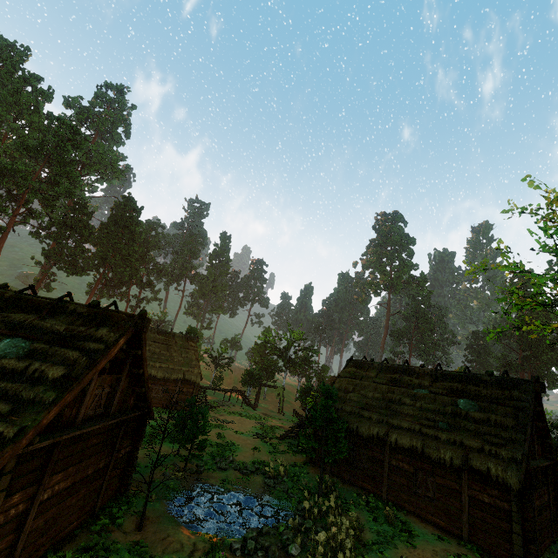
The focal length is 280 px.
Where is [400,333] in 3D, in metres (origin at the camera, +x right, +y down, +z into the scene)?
(29.21, 13.09, 67.00)

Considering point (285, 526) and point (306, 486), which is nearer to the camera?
point (285, 526)

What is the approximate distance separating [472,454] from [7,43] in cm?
9454

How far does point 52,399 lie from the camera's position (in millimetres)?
7914

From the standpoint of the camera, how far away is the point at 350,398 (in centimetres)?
2041

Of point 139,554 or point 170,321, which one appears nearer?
point 139,554

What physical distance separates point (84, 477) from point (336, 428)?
503 inches

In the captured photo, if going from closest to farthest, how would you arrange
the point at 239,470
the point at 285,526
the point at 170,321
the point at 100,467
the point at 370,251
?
the point at 100,467 → the point at 285,526 → the point at 239,470 → the point at 170,321 → the point at 370,251

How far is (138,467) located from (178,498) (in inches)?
133

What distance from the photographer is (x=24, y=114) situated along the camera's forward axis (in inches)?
2063

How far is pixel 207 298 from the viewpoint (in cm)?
7325

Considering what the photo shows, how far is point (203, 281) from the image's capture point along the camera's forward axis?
7012 cm

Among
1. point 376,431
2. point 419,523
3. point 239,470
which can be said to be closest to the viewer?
point 419,523

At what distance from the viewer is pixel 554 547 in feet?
45.6

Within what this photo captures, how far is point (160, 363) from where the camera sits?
29344mm

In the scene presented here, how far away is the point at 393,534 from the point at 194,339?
27.9m

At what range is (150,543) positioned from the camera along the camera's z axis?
410 inches

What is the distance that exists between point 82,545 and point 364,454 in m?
14.7

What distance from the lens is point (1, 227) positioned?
126 feet

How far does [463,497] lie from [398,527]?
11.1 ft

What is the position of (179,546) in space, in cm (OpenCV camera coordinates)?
(-375, 1003, 1047)

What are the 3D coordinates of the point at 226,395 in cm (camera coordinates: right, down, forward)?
(-857, 1890, 4531)
